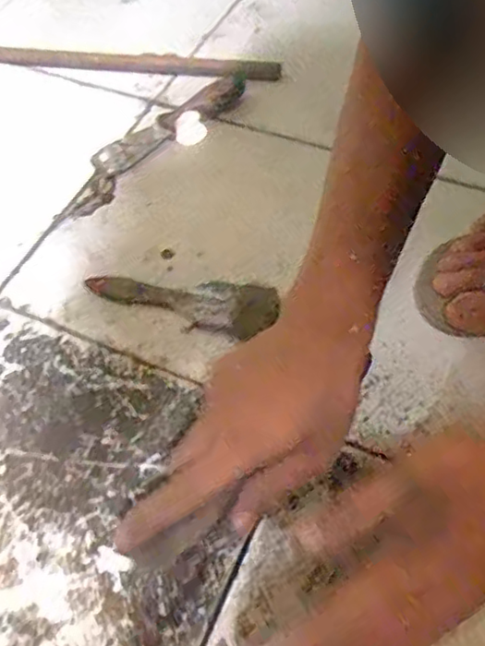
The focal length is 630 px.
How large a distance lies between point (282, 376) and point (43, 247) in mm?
331

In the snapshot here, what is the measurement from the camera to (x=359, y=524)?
46.5cm

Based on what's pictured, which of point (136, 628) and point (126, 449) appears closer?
point (136, 628)

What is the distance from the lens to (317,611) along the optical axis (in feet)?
1.431

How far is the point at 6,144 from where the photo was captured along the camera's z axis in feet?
2.816

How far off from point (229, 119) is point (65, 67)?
240 mm

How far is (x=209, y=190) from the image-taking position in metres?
0.650

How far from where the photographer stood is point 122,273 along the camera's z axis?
1.937ft

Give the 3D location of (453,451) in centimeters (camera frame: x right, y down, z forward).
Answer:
(16.2, 9.8, 49.1)

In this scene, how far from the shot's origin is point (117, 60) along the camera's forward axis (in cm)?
76.8

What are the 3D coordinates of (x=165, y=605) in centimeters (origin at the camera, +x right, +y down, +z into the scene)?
(-5.1, 18.8, 44.4)

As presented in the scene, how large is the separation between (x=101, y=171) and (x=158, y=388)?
266 mm

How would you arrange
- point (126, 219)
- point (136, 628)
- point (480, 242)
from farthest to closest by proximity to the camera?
point (126, 219), point (480, 242), point (136, 628)

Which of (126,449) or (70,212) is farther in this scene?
(70,212)

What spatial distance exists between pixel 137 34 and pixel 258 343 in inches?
32.13

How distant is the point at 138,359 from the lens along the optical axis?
21.40 inches

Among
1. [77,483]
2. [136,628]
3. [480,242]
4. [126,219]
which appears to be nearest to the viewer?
[136,628]

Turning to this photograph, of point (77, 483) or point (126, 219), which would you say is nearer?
point (77, 483)

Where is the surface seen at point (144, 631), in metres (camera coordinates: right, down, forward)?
(-0.064, 0.201, 0.437)

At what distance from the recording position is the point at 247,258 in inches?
23.20

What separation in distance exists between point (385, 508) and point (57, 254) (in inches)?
14.58

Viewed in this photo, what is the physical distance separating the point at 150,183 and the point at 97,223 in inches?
2.94

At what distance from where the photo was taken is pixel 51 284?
0.587m
